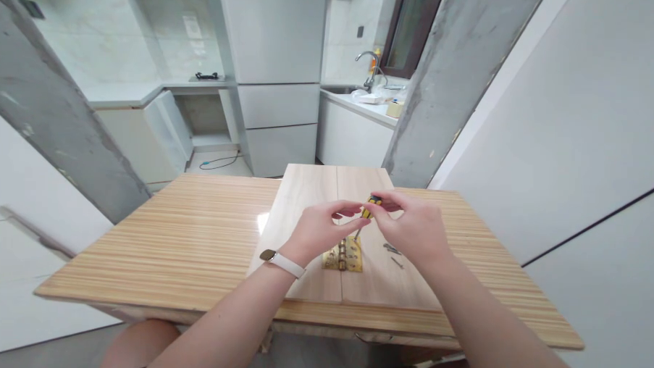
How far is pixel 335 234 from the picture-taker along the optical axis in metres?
0.333

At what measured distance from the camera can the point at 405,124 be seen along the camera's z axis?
851 millimetres

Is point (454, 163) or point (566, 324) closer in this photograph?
point (566, 324)

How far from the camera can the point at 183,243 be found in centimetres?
44.4

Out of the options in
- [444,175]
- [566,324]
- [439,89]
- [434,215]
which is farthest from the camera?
[444,175]

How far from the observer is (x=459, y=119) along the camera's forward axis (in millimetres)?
663

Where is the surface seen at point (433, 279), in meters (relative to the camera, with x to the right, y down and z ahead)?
(0.121, 0.147, 0.263)

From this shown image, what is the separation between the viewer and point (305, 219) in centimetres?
34.5

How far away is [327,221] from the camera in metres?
0.340

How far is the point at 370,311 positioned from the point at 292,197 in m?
0.366

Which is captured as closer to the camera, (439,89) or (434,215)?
(434,215)

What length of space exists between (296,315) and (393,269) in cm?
19.7

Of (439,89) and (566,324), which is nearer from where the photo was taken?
(566,324)

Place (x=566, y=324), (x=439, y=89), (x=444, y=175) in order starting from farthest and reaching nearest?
(x=444, y=175), (x=439, y=89), (x=566, y=324)

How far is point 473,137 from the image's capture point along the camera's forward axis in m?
0.684

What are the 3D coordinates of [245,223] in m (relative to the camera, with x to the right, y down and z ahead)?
(-0.188, 0.122, 0.501)

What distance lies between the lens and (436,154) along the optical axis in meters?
0.762

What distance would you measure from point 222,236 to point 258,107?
1.303 meters

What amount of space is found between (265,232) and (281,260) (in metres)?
0.199

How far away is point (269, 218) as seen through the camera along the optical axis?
51.6cm

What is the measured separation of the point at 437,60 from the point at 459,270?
2.418 feet

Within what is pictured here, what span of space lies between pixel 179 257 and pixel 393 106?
110.3 cm

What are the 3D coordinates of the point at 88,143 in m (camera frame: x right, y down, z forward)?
(-0.543, -0.121, 0.481)
